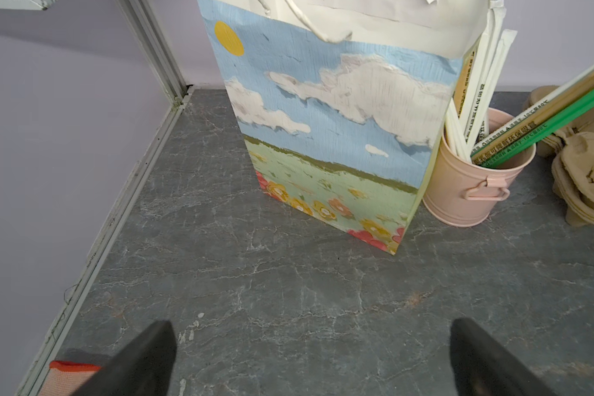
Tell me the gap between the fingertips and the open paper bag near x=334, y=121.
The Euclidean distance from the gripper fingertips to the open paper bag near x=334, y=121 is 18.4 centimeters.

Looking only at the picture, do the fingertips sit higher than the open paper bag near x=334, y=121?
No.

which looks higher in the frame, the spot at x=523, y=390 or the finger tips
The finger tips are higher in the frame.

